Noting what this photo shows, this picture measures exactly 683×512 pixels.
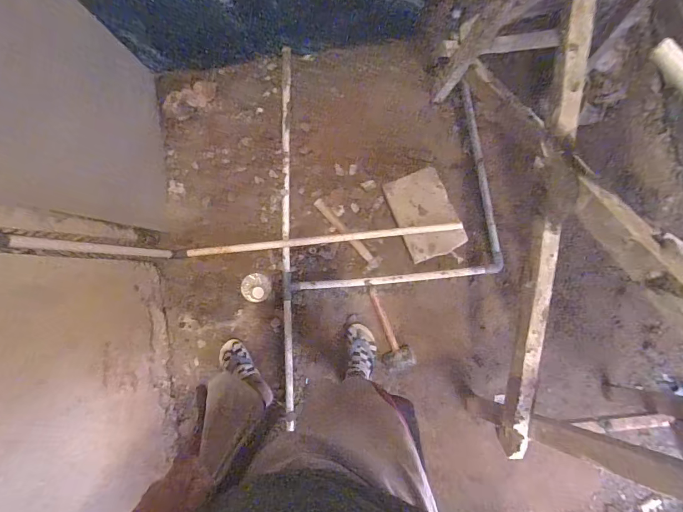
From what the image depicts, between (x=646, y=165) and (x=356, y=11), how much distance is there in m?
1.043

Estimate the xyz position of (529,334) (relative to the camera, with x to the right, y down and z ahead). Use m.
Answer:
(0.421, 0.176, 0.830)

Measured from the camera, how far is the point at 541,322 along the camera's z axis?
80.9 cm

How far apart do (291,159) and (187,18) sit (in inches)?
22.14

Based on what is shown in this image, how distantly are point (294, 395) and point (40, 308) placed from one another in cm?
79.3

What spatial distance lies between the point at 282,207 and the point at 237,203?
16.6cm

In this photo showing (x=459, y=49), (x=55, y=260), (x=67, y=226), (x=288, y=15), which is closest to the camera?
(x=55, y=260)

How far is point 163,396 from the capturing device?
4.065 feet

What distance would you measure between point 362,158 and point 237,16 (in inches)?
24.93

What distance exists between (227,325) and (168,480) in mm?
989

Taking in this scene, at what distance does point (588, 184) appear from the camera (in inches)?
25.95

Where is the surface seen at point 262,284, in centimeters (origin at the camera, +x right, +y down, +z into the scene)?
(-27.1, 9.8, 128.8)

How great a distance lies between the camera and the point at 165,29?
1258mm

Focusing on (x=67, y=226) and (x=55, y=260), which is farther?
(x=67, y=226)

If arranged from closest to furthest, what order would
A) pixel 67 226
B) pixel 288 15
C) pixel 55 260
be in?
pixel 55 260
pixel 67 226
pixel 288 15

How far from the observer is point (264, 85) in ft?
4.493

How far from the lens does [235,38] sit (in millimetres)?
1310

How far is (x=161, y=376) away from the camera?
123.4cm

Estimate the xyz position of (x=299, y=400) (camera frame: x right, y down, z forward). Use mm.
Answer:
(-146, 503, 1303)

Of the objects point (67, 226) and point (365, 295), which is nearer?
point (67, 226)

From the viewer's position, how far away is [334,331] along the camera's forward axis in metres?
1.361

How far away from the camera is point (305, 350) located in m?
1.341

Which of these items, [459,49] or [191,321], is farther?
[191,321]
